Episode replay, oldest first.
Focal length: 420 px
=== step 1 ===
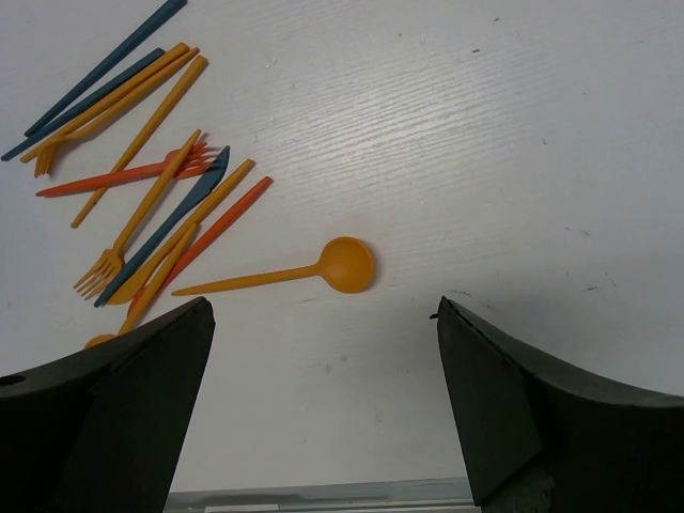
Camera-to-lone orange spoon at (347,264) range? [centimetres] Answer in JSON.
{"answer_cm": 29.8}
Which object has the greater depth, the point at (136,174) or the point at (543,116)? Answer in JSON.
{"answer": "point at (136,174)"}
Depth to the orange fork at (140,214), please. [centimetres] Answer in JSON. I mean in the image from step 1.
{"answer_cm": 33.5}
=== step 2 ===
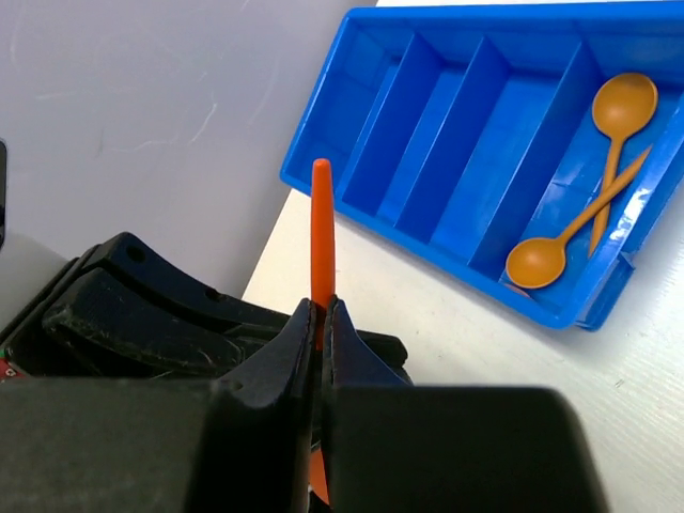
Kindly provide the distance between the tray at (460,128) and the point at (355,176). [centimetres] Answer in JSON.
{"answer_cm": 11.5}
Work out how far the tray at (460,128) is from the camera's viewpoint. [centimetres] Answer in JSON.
{"answer_cm": 37.7}
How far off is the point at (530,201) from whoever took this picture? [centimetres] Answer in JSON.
{"answer_cm": 33.7}
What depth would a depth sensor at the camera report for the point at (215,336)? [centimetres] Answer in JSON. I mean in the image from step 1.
{"answer_cm": 34.7}
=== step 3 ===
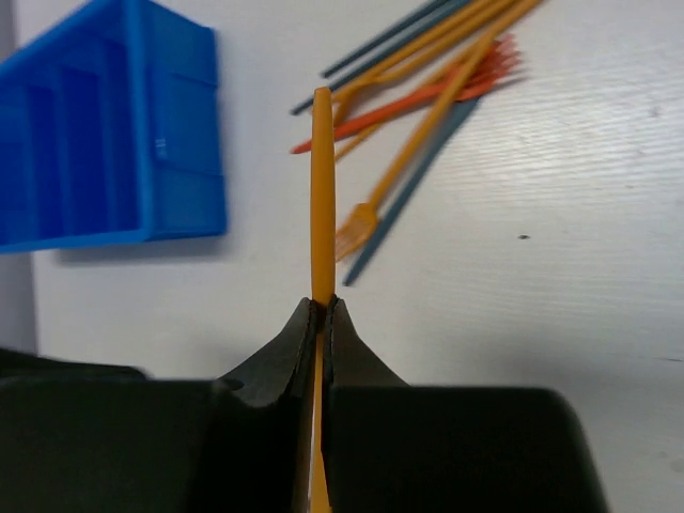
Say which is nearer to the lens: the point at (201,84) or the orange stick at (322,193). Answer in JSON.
{"answer": "orange stick at (322,193)"}
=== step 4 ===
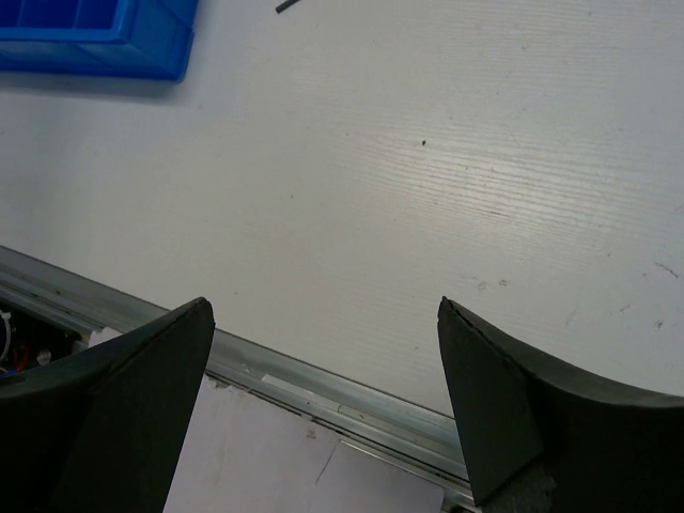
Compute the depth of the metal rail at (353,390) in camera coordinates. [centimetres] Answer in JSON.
{"answer_cm": 33.9}
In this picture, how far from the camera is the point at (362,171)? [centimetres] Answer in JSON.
{"answer_cm": 34.9}
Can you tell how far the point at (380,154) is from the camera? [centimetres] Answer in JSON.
{"answer_cm": 34.5}
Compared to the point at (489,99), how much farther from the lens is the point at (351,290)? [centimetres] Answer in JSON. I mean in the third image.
{"answer_cm": 6.3}
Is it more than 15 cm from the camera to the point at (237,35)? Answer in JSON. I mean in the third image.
{"answer": true}
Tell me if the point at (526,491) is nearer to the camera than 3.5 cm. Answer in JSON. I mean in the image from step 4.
{"answer": false}
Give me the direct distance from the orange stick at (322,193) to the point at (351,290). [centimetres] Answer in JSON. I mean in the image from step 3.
{"answer_cm": 18.8}
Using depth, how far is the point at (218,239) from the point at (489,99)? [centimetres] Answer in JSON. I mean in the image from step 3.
{"answer_cm": 26.2}
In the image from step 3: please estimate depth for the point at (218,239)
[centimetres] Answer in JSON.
{"answer_cm": 39.4}
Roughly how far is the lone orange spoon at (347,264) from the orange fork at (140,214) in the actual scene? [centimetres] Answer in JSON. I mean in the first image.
{"answer_cm": 17.5}
